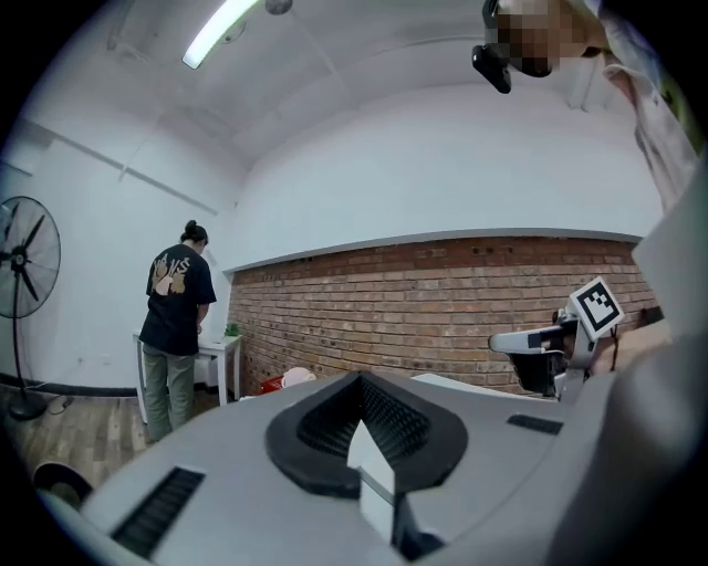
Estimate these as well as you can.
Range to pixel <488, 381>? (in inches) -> Approximately 23.6 in
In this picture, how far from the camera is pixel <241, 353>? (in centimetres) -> Approximately 141.1 cm
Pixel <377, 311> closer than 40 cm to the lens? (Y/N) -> N
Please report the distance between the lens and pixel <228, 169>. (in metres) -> Approximately 1.724 m
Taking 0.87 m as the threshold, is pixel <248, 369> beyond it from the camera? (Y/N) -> Y
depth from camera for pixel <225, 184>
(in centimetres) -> Approximately 171.3 cm
